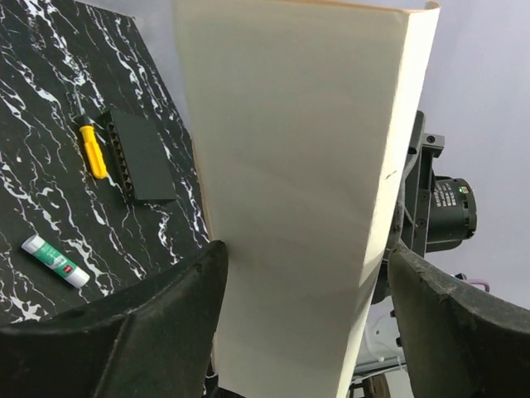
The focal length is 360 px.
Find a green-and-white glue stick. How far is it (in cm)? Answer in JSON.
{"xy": [36, 246], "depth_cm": 40.9}
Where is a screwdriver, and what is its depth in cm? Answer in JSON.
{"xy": [92, 148], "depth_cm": 53.4}
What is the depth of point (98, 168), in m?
0.535
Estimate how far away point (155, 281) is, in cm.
9.6
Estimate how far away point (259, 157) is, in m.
0.111
